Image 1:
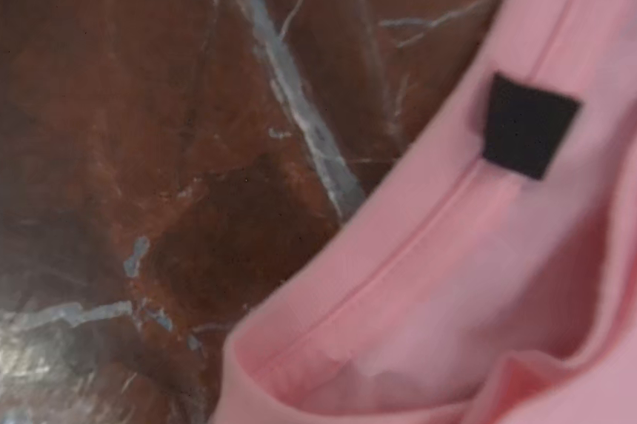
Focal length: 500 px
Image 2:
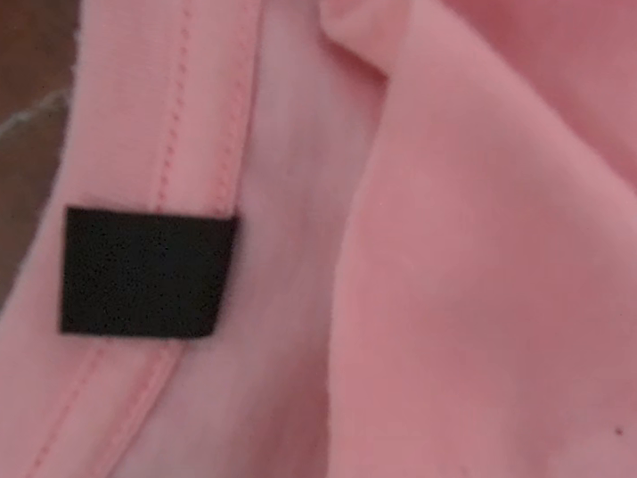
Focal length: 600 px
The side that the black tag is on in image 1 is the right.
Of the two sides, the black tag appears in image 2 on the left.
